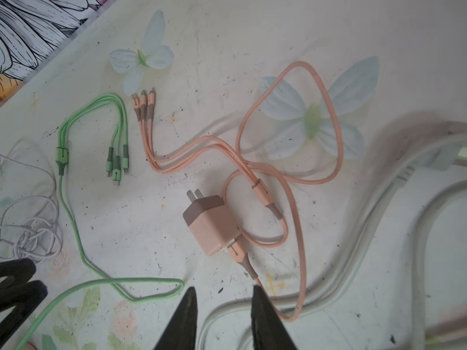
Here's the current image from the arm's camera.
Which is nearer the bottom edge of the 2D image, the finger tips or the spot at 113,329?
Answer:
The spot at 113,329 is closer to the bottom edge than the finger tips.
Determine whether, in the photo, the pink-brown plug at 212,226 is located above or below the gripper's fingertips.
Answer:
In the photo, the pink-brown plug at 212,226 is above the gripper's fingertips.
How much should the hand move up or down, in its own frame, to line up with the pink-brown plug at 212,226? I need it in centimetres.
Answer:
The gripper should go 2.2 cm down.
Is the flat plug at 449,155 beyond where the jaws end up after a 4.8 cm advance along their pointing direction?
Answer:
yes
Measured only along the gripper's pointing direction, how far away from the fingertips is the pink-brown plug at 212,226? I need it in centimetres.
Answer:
Something like 7.7 cm.
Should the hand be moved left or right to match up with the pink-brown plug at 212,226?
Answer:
Should be left.
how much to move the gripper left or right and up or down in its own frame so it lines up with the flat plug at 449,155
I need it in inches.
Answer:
The gripper should go 5.9 in to the right and 1.8 in up.
